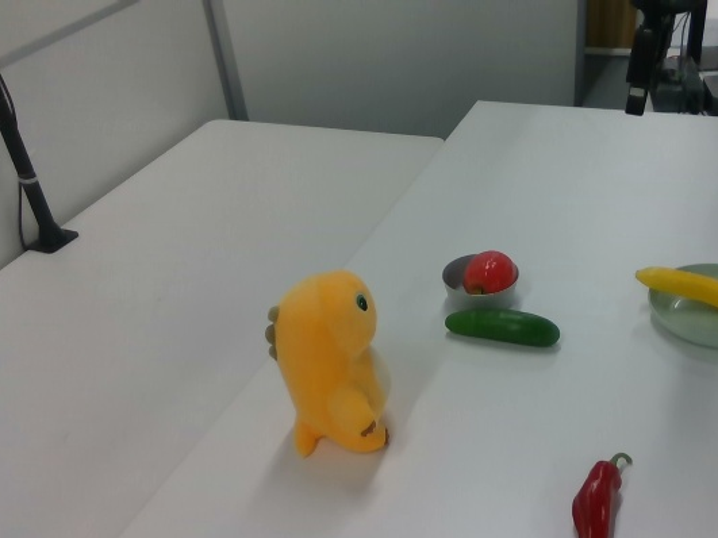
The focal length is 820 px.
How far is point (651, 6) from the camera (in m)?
0.932
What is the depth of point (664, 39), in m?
0.960
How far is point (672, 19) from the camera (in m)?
1.017
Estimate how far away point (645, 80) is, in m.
0.945
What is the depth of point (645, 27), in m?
0.945
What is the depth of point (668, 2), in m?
0.925
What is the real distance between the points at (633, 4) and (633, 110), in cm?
11.8
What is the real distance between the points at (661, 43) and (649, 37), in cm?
4.5
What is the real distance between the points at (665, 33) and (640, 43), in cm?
5.2
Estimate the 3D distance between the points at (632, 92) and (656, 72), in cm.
10.0
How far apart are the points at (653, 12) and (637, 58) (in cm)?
5.4
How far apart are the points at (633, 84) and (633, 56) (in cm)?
3.8
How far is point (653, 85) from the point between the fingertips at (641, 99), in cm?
4.4
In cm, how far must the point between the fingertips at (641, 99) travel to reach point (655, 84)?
4.4
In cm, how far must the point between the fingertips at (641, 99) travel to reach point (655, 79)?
4.5
